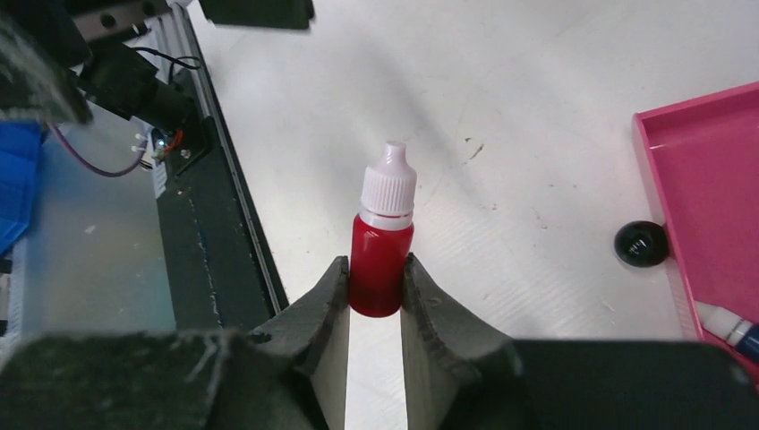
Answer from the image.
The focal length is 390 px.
the ribbed white cap at 391,175 len	2 cm
viewer distance to the round black knob at 641,245	24 cm
